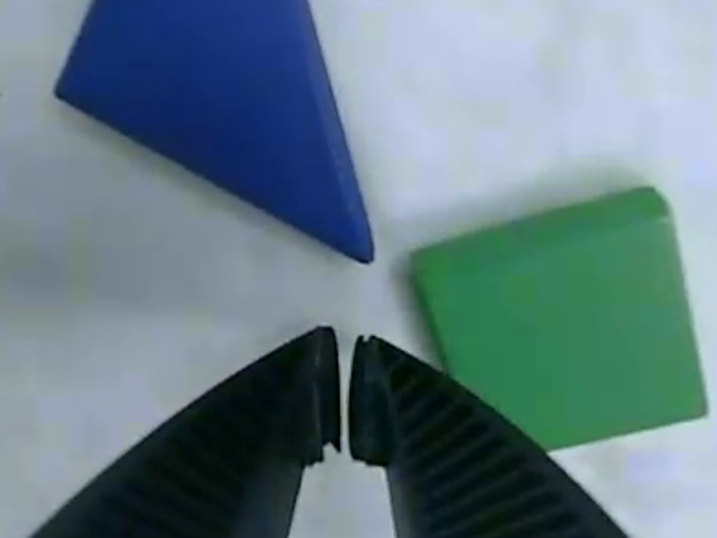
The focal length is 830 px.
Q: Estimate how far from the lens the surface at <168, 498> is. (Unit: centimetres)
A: 9.5
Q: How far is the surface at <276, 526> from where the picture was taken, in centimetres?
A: 10.7
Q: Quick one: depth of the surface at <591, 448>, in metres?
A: 0.133
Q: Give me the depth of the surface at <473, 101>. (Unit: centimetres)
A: 11.0
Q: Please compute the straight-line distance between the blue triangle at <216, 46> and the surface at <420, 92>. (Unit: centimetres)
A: 2.7
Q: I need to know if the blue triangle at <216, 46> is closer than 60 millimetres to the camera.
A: no
